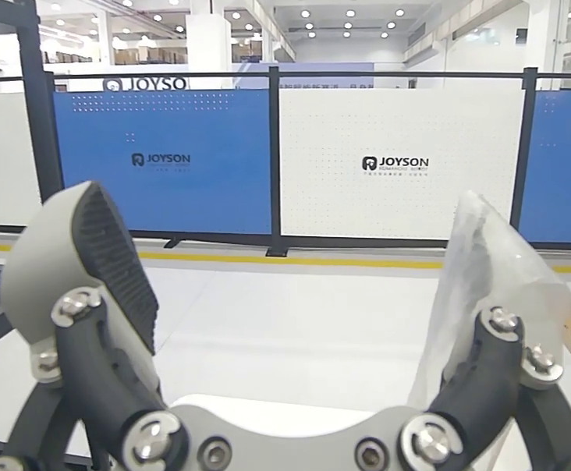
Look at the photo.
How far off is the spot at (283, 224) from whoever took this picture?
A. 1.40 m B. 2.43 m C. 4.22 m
B

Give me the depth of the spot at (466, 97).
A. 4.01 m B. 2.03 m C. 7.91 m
B

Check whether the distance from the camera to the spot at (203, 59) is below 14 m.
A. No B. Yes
B

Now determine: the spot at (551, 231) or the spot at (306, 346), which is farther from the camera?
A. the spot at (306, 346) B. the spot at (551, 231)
B

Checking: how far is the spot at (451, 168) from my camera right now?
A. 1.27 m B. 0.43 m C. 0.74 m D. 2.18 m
D

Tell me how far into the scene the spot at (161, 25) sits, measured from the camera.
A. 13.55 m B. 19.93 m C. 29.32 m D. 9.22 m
D

